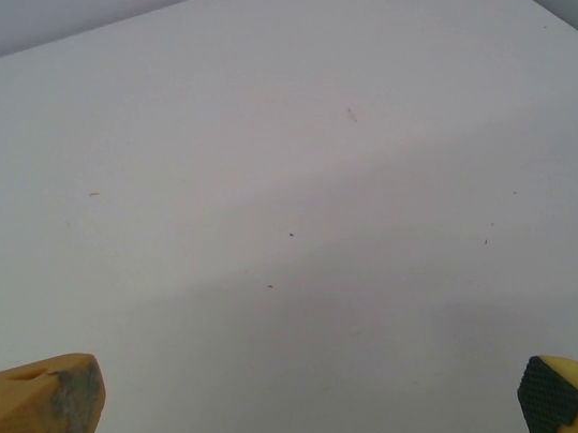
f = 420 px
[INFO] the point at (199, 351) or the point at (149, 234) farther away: The point at (149, 234).
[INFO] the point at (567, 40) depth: 25.4cm.
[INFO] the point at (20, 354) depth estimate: 19.1cm.
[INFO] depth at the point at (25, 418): 7.4cm.
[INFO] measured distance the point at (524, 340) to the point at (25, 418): 15.3cm.
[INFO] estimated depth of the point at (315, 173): 22.5cm.
